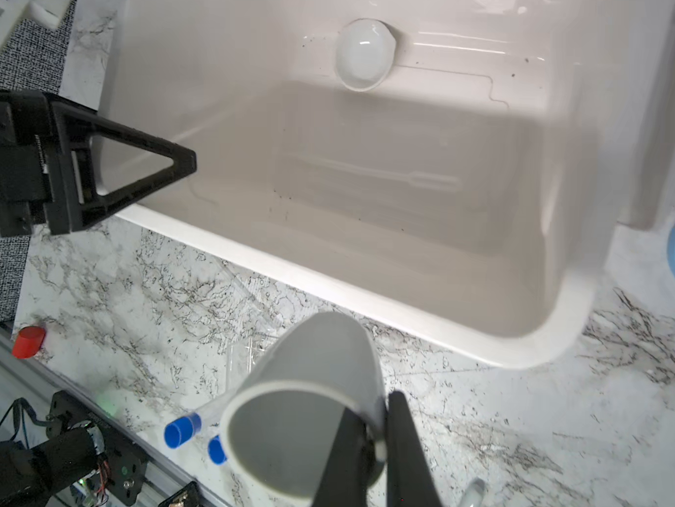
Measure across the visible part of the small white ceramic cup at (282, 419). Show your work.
Physical span ~ 4.6 cm
Edge pixels: (223, 445), (381, 377)
Span in pixels = sqrt((381 - 223)**2 + (445 - 377)**2) = 172 px
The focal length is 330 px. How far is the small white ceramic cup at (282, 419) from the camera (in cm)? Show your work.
Depth = focal length * physical span / span in pixels = 330 * 4.6 / 172 = 8.8 cm
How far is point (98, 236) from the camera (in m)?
0.494
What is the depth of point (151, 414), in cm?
44.8
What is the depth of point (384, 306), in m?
0.161
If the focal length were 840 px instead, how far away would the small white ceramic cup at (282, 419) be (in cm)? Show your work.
Depth = focal length * physical span / span in pixels = 840 * 4.6 / 172 = 22.5 cm
